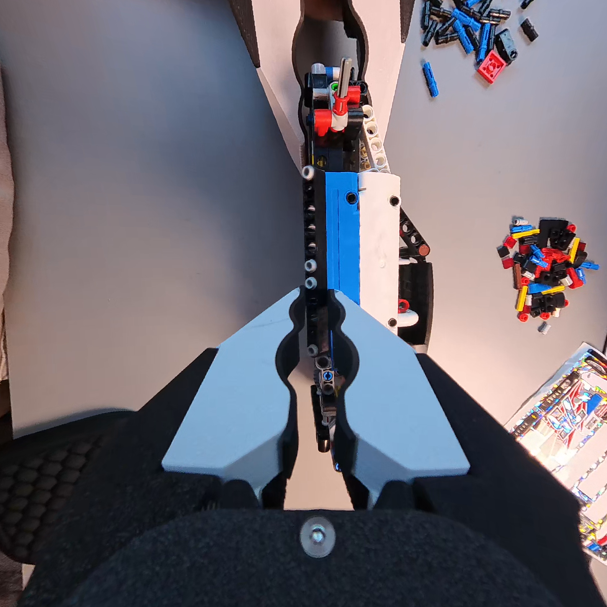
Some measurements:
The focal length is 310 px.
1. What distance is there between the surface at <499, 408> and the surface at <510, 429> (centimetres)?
Close to 2.5 centimetres.
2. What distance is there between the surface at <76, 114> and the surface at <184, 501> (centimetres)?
Close to 30.8 centimetres.
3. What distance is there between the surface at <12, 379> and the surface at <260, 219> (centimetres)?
Close to 26.3 centimetres.
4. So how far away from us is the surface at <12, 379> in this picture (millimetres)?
Around 287 millimetres.
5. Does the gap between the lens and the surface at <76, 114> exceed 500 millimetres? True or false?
False
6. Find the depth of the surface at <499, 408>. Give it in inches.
About 11.4 inches from the camera.
